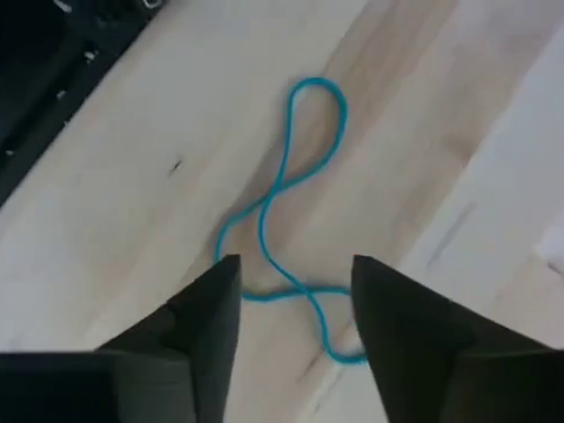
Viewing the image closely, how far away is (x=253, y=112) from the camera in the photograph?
0.153 meters

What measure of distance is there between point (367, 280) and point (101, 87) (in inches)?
4.78

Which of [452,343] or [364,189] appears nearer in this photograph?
[452,343]

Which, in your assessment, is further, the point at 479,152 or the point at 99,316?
the point at 479,152

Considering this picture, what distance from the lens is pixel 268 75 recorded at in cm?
15.4

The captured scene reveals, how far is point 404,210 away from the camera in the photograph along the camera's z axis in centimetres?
16.2

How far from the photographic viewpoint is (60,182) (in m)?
0.141

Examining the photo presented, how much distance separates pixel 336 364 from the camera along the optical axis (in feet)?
0.512

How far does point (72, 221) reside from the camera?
14.1 cm

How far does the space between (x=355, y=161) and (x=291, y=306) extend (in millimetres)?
64

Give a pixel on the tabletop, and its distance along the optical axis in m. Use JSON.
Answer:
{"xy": [128, 201], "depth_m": 0.145}

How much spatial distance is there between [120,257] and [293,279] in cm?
6.8

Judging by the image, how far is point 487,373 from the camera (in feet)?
0.179

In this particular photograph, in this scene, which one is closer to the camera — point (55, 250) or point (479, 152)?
point (55, 250)

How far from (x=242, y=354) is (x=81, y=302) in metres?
0.065

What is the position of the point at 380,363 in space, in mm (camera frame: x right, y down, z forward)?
(22, 35, 88)

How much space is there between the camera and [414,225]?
0.162m

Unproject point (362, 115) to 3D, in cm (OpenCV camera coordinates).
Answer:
(3.3, -4.0, 16.0)

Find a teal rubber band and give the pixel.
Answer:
[270, 194]
